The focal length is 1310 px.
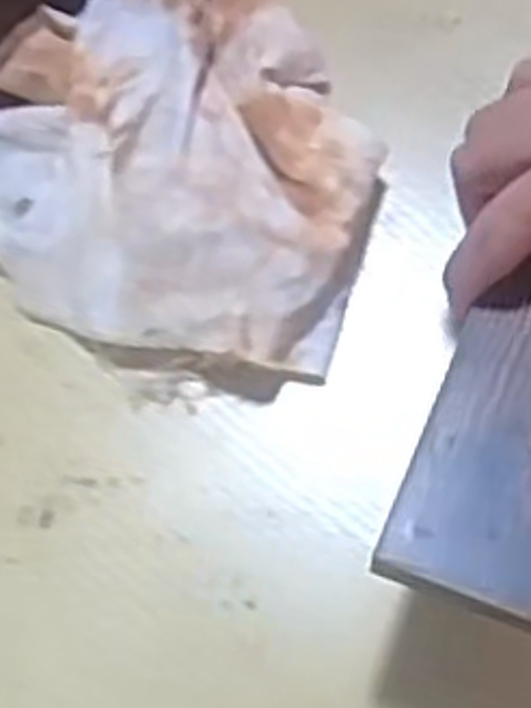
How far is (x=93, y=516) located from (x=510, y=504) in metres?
0.17

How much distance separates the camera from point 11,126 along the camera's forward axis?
0.52 meters

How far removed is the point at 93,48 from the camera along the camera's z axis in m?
0.52

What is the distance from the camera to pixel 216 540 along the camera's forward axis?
1.583 ft

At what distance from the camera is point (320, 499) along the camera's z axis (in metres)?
0.49

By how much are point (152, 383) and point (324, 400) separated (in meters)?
0.07

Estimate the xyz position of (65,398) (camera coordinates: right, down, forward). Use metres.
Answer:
(-0.075, 0.017, 0.502)

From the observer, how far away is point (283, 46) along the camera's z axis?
49.9 cm

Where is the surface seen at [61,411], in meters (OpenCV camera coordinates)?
(-0.077, 0.022, 0.501)

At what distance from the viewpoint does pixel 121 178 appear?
495mm

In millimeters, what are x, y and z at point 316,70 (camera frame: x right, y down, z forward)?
(20, -109, 509)

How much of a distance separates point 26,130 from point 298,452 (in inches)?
6.45

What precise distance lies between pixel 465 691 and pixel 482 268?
6.13 inches

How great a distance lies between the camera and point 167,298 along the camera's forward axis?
19.26 inches

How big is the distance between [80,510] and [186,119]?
149 millimetres

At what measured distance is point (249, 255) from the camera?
0.48m

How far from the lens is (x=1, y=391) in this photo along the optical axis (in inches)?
19.89

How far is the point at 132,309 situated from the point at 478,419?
0.15 metres
